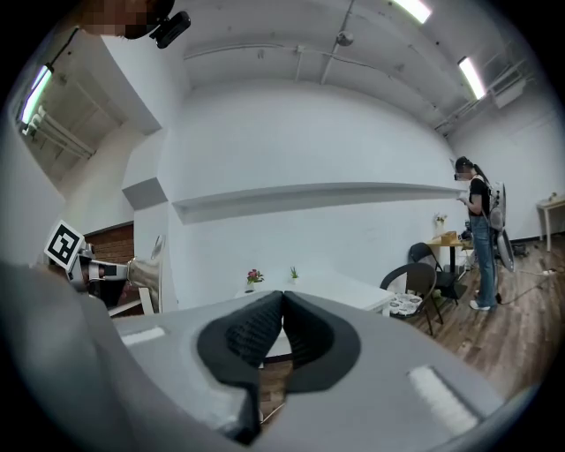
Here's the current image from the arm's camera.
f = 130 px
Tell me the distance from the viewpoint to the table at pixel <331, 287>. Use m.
0.770 meters

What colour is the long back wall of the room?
The back wall is white.

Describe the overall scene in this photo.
This is a wide fisheye view of an indoor room with pale walls, ceiling lights and a wood-look floor, with a dark gripper in the foreground. A person with a backpack stands on the right near some chairs and a small table. A pale table and a couple of small plants are near the middle, and a black-and-white square marker is on the left.

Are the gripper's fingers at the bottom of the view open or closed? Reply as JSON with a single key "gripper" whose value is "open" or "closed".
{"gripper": "closed"}

